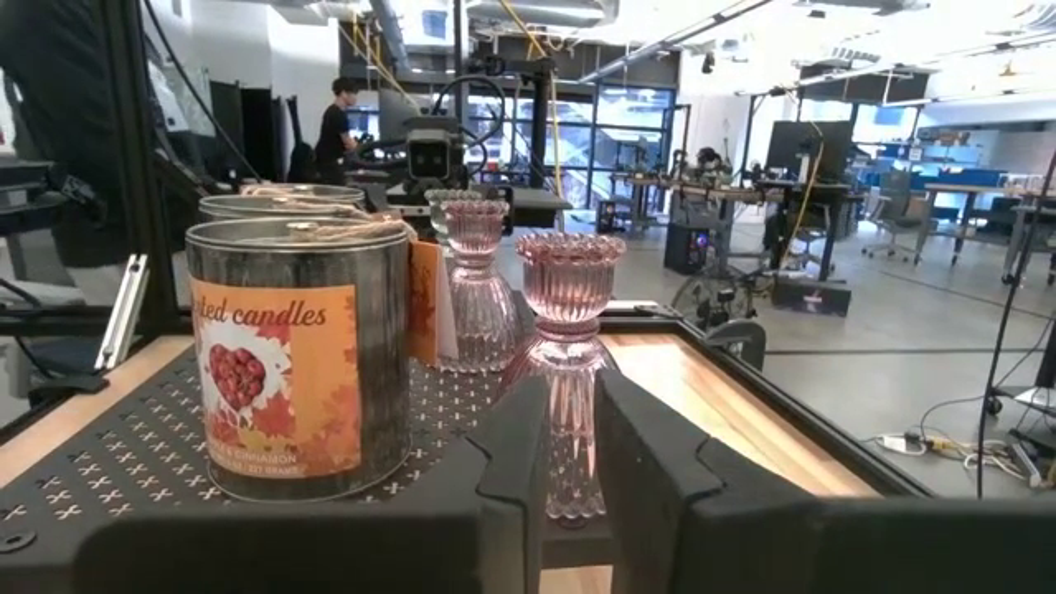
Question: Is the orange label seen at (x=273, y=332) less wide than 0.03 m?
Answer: No

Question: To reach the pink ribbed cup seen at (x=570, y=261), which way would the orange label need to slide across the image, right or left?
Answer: right

